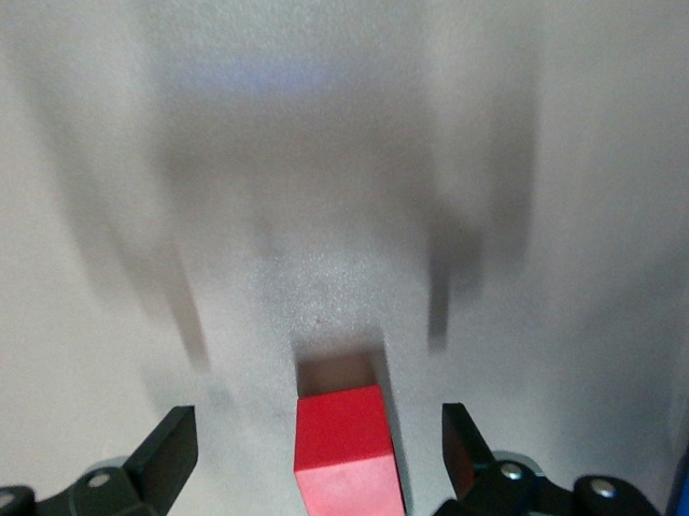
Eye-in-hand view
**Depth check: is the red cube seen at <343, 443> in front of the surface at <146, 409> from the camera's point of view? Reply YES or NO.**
YES

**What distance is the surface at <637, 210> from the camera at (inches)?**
5.8 inches

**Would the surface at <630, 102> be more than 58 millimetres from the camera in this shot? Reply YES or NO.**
YES

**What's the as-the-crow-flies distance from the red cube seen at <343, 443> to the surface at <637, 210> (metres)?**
0.134 metres

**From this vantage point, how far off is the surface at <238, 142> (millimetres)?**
130 millimetres

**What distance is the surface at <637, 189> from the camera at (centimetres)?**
14.4 centimetres

